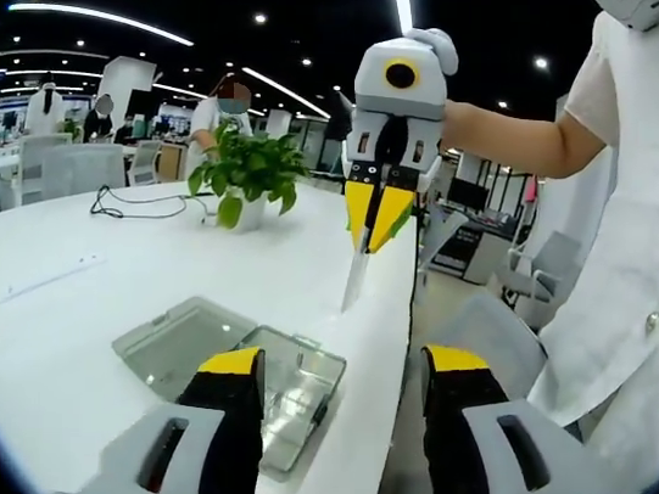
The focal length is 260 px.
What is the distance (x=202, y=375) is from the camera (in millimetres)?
79

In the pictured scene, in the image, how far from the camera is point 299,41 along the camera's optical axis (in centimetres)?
300.8

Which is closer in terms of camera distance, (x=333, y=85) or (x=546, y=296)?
(x=546, y=296)

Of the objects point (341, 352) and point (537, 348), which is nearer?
point (537, 348)

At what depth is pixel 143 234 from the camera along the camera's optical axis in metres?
0.524

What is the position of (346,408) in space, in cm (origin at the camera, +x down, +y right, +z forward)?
(18.8, 1.8, 25.5)

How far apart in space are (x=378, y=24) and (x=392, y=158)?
3511mm

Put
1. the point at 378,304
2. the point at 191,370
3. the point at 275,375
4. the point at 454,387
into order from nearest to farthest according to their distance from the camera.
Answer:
the point at 454,387, the point at 191,370, the point at 275,375, the point at 378,304

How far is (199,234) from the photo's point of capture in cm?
61.7

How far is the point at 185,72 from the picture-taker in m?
3.831

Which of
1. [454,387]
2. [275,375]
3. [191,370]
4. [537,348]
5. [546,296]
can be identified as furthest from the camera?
[546,296]

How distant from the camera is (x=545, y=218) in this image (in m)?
1.933

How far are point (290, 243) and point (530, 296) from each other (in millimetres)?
1850

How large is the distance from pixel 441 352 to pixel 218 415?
0.087 metres

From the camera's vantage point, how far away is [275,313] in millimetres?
405

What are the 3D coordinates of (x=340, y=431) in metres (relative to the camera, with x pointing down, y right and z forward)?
(0.198, 0.009, 0.223)

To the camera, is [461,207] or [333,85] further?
[333,85]

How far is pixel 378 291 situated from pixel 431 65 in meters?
0.477

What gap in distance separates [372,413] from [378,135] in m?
0.294

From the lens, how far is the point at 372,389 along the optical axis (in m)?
0.290

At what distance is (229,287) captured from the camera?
1.434ft

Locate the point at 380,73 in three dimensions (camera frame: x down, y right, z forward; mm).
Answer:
(-134, 38, 162)

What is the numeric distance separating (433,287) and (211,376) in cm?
255.8
